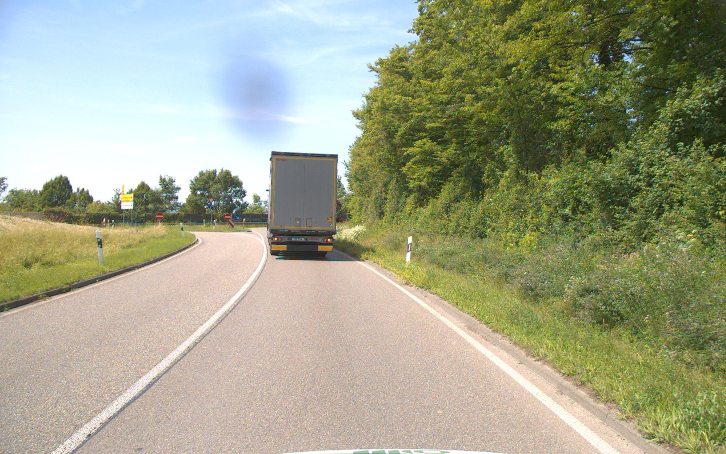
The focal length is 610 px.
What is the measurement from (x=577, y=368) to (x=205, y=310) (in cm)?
651

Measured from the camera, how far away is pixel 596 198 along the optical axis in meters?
12.2

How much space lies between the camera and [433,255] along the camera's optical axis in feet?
66.3

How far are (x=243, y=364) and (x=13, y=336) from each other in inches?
141

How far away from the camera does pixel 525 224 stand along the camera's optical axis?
17.5 meters

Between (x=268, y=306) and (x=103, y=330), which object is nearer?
(x=103, y=330)

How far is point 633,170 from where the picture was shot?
12248mm

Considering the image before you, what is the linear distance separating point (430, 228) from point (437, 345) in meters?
21.4

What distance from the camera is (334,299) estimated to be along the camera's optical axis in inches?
481

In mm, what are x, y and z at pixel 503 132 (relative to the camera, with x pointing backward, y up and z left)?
(-23463, 3331, -5171)

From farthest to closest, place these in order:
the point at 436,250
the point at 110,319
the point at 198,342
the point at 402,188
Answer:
the point at 402,188
the point at 436,250
the point at 110,319
the point at 198,342

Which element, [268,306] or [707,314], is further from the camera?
[268,306]

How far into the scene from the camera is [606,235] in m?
12.8

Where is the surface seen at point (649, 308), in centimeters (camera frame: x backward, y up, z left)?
(-752, -99, -345)

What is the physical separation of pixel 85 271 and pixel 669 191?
13.5 meters

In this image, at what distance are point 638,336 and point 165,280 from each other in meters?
11.9

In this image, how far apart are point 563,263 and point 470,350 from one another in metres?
4.42

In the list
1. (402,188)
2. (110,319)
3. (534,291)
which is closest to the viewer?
(110,319)

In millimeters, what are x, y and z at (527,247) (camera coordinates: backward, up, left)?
(-16459, -632, -4264)

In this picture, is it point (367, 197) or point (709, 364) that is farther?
point (367, 197)

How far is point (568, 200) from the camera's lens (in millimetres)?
14616

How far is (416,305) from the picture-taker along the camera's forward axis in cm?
1150

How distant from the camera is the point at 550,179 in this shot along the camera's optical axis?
17051 mm
